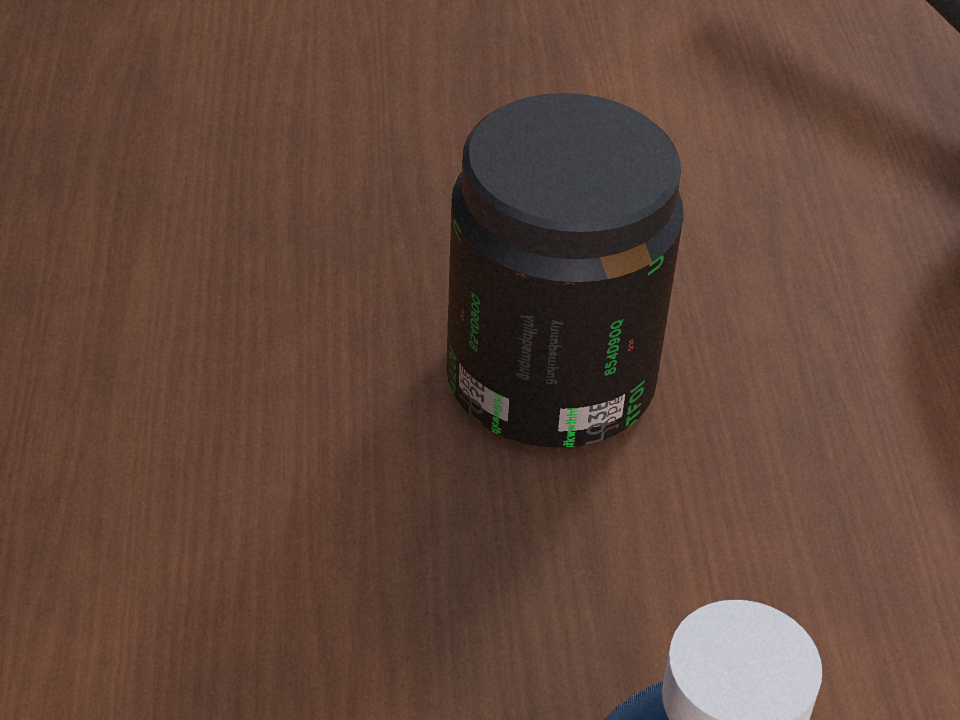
Q: How far is the jar near (561, 268) from me, looking through this camera (cm)? No need to be exact. Write numbers in words.
A: Fifty-two centimetres
Q: Determine whether point (203, 302) is positioned at a distance of less than 40 centimetres from the camera.
A: No
Q: Point (606, 206) — depth (cm)? No need to be exact. Write numbers in words.
A: Fifty-one centimetres
Q: Which is closer to where the photo was taken from, point (759, 25) or point (541, 426)?
A: Point (541, 426)
